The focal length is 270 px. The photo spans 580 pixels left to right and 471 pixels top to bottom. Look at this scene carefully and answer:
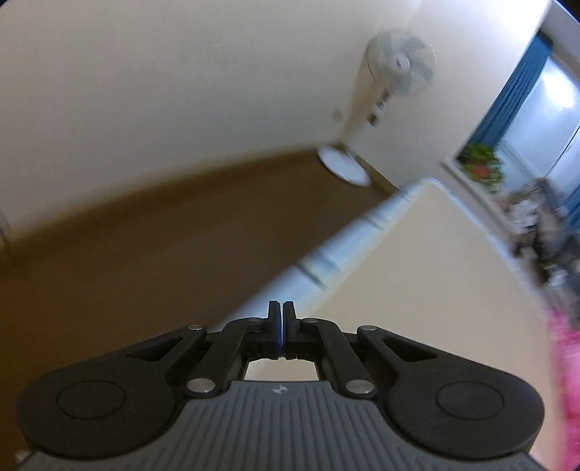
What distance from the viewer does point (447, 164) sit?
1652 millimetres

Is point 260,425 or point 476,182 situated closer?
point 260,425

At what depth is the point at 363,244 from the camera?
2.060ft

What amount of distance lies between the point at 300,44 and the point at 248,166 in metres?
0.79

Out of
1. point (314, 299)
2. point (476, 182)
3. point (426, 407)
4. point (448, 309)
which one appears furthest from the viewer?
point (476, 182)

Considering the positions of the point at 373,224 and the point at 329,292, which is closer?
the point at 329,292

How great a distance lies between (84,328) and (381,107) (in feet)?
6.82

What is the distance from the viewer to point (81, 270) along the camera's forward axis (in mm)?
800

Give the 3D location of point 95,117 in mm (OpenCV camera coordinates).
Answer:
(-666, -426, 706)

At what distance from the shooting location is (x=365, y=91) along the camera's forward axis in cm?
166.2

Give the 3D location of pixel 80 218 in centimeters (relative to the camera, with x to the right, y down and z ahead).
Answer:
(-87.8, -8.4, 91.6)

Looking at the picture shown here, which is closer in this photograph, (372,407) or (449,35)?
(372,407)

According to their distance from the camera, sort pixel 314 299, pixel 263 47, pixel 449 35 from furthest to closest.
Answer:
1. pixel 449 35
2. pixel 263 47
3. pixel 314 299

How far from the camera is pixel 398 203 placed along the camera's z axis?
0.85 meters

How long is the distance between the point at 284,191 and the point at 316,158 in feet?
1.84

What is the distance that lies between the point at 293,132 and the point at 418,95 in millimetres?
964

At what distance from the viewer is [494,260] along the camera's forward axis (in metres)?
0.93

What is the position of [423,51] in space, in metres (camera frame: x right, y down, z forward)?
(0.848, -1.129, 1.159)

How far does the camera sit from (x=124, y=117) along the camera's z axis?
802 millimetres

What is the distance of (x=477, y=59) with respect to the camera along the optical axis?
1140mm

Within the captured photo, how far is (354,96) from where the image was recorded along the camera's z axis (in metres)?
1.66

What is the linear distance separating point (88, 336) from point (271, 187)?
1.20m

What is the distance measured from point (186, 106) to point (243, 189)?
22.64 inches
